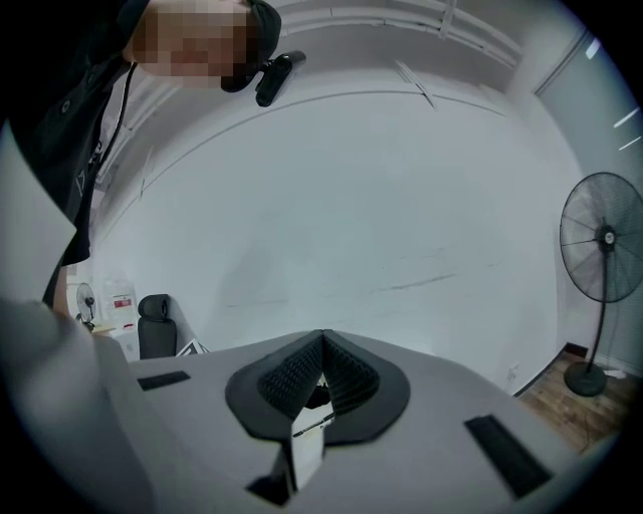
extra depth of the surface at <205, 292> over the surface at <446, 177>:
0.127 metres
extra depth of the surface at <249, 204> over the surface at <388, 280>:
0.109 metres
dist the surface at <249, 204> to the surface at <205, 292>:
0.514 metres
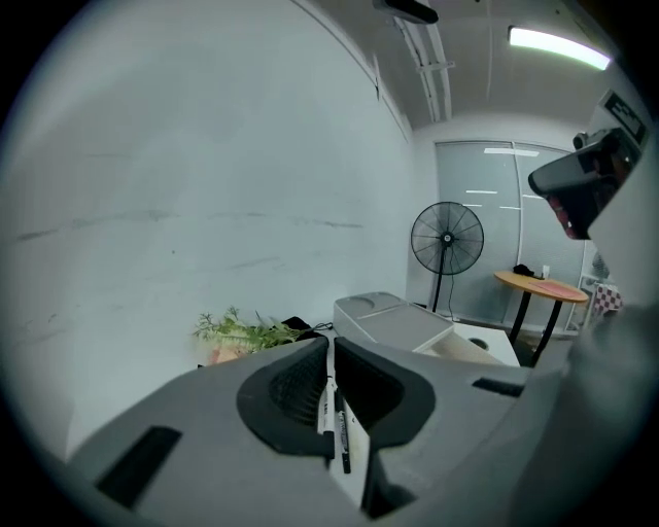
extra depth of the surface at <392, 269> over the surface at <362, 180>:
0.524 metres
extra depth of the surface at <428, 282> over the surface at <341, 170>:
1.397 metres
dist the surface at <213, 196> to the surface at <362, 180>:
0.634 metres
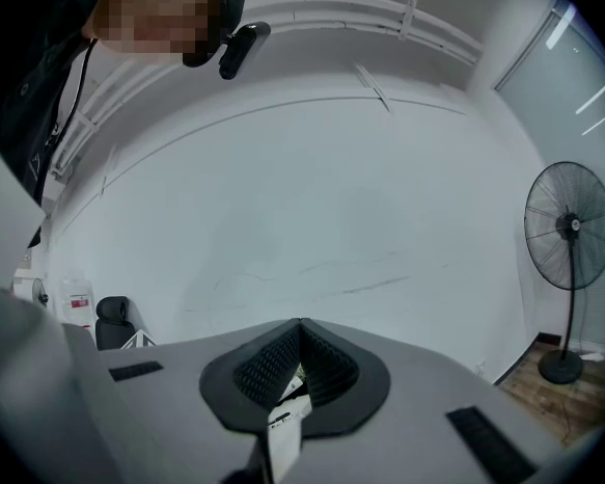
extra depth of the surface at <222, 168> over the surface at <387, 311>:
0.156 metres
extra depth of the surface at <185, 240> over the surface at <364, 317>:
0.099 metres
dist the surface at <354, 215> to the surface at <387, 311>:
0.426 metres
